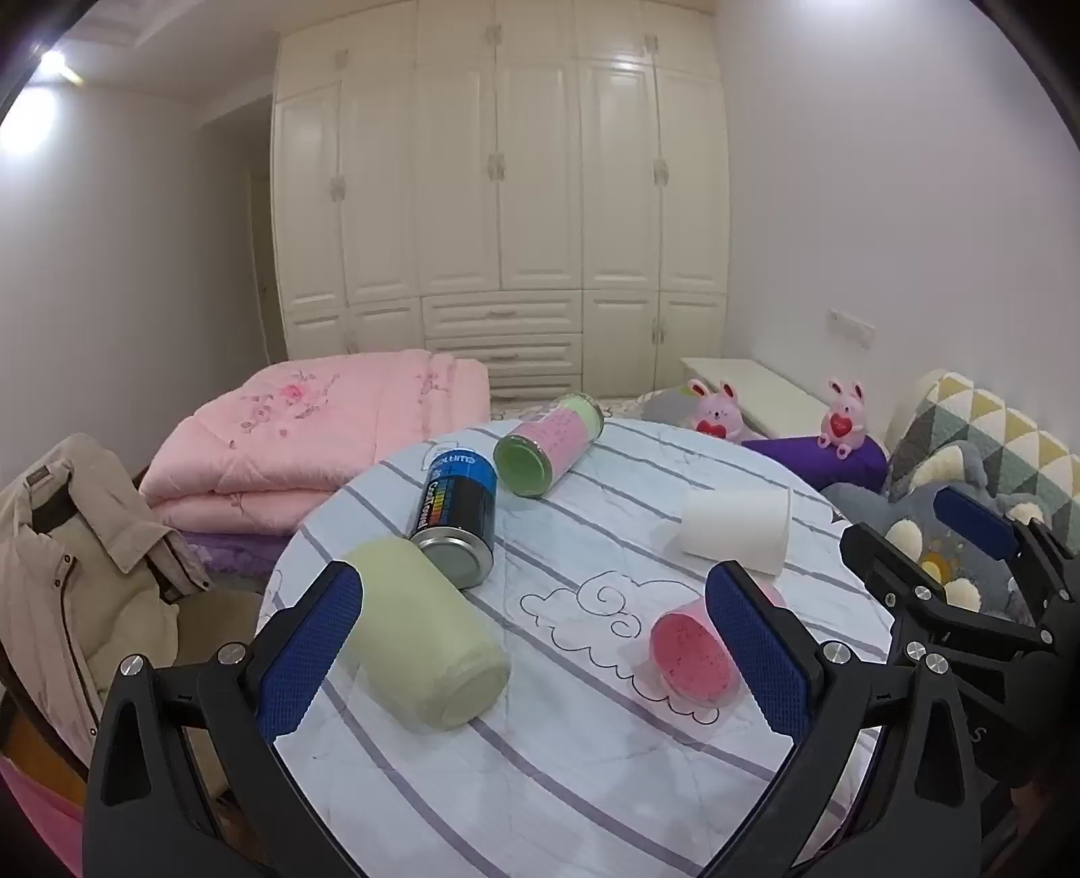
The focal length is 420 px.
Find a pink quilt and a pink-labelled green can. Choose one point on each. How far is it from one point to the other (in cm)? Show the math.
Pink quilt: pixel (264, 452), depth ≈ 80.3 cm
Pink-labelled green can: pixel (534, 455), depth ≈ 38.4 cm
Offset in the image plane ≈ 60.7 cm
Depth offset = 80.3 - 38.4 = 41.9 cm
Total distance = sqrt(offset in the image plane^2 + depth offset^2) = sqrt(60.7^2 + 41.9^2) = 73.8 cm
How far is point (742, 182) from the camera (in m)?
1.574
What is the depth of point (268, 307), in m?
2.996
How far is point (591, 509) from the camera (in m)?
0.387
